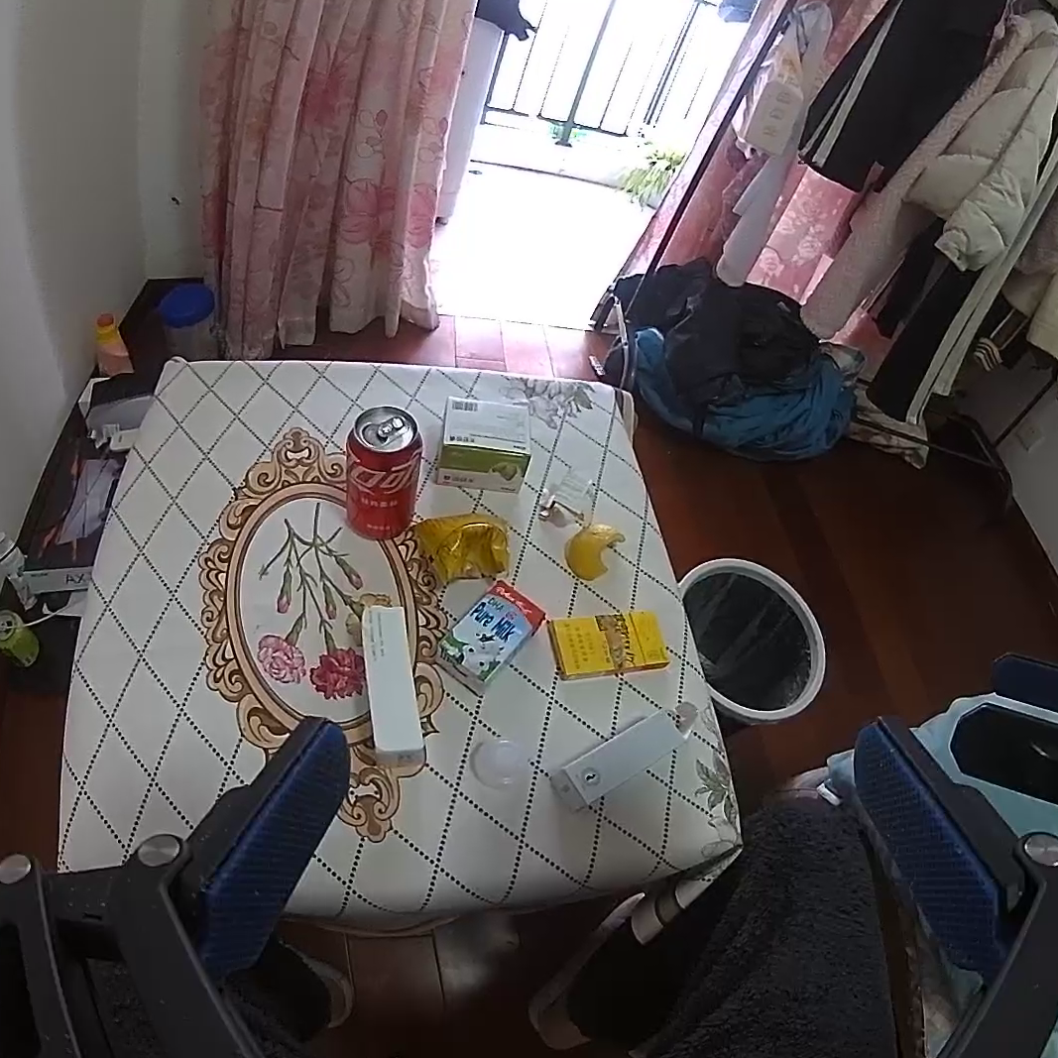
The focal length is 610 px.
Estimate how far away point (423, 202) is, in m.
1.159
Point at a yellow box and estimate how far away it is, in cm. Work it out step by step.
Position in the image: (587, 645)
Endpoints: (606, 614), (612, 674)
Apparent size = sqrt((612 - 606)^2 + (674 - 614)^2) = 60 px
Real size: about 5.6 cm
Distance = focal length * real size / apparent size = 610 * 5.6 / 60 = 56.9 cm
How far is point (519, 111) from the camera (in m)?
2.341
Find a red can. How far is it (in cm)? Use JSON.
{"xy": [384, 438], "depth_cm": 47.2}
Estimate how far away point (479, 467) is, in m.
0.591
